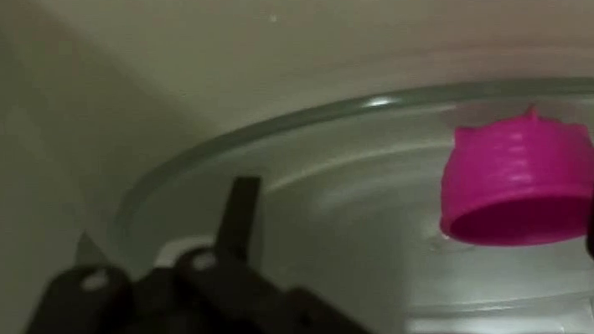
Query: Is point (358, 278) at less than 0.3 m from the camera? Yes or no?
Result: No
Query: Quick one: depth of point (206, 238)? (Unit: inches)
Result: Roughly 13.6 in
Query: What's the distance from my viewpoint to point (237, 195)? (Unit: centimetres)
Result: Roughly 14.3 cm
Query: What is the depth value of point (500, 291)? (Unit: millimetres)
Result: Roughly 482 mm
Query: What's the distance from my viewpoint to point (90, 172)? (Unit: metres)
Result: Roughly 0.289 m
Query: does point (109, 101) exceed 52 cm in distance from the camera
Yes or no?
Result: No
